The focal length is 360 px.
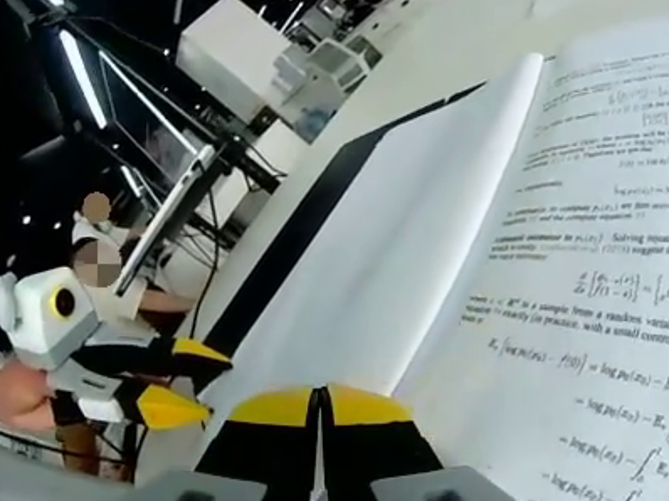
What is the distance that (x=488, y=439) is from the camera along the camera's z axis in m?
0.078

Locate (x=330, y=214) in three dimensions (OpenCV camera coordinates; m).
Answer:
(-0.004, -0.032, 0.311)

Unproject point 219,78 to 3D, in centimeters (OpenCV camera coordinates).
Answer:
(-148.2, -224.3, 405.7)

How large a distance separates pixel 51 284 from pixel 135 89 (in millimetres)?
362

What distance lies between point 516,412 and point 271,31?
5037 mm

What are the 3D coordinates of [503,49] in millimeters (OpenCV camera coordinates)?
(149, -170, 245)

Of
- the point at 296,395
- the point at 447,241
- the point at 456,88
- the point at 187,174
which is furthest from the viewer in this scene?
the point at 187,174

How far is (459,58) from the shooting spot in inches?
12.54

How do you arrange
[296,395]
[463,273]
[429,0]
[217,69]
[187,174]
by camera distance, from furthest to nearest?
[217,69] > [429,0] > [187,174] > [463,273] > [296,395]

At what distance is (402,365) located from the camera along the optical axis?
122mm

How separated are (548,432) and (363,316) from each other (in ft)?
0.349

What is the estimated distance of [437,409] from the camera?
9.7 cm

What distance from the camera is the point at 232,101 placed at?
14.213 feet

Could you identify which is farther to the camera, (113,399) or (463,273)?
(113,399)

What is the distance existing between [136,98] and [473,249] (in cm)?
53.2

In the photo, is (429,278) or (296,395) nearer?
(296,395)

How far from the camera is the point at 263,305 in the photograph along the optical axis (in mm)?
292

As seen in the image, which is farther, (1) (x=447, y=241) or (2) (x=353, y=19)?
(2) (x=353, y=19)

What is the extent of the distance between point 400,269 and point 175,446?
0.237 metres

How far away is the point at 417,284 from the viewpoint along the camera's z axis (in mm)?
146

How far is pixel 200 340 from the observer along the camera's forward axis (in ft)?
1.230

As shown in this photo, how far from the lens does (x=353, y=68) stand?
2.898m

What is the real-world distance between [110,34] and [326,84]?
322.7cm
